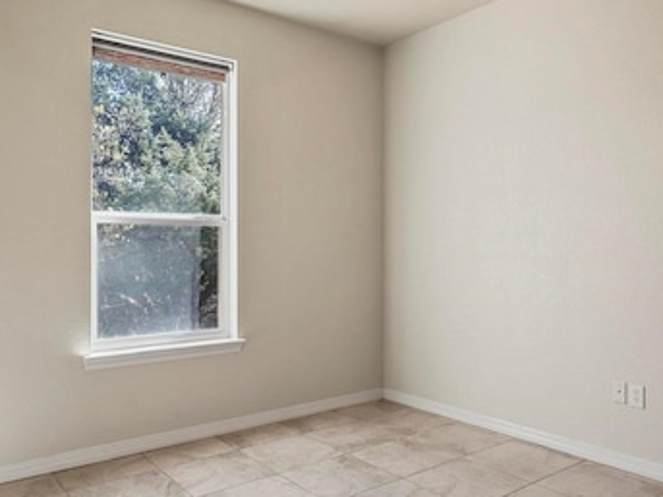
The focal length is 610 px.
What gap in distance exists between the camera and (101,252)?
10.3ft

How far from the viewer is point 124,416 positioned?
3170 millimetres

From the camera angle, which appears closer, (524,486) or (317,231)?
(524,486)

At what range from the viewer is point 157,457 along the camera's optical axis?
313 cm

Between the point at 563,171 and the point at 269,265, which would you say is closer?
the point at 563,171

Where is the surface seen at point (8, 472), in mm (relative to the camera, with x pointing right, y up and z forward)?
(-1463, -1018, 2814)

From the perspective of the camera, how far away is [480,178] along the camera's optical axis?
358cm

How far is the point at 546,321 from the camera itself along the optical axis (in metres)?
3.24

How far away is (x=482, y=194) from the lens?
357 cm

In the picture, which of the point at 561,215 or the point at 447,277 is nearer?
the point at 561,215

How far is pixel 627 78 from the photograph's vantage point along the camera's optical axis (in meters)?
2.86

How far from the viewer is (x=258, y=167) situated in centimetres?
364

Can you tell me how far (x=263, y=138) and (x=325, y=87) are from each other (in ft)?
1.98

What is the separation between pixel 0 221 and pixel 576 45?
2.92 meters

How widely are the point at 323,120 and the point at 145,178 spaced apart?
48.6 inches

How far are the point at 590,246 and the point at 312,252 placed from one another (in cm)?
168

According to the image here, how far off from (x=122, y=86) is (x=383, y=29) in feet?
5.59

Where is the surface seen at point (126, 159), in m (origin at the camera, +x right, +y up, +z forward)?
(-1.08, 0.47, 3.23)

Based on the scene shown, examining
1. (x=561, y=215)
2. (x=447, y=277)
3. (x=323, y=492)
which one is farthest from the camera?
(x=447, y=277)

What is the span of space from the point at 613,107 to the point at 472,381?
1744mm

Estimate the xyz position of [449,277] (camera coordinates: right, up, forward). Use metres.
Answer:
(0.75, -0.18, 3.79)

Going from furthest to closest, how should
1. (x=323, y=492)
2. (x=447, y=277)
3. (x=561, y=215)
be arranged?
(x=447, y=277) → (x=561, y=215) → (x=323, y=492)

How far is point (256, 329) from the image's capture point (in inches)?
144
